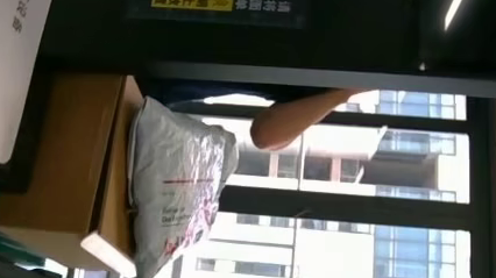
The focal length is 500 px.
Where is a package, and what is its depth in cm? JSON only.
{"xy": [182, 149], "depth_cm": 66.7}
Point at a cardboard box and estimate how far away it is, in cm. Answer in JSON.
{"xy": [69, 220], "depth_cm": 56.5}
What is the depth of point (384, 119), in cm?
344.1
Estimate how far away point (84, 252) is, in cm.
64.8
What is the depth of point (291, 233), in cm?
343.7
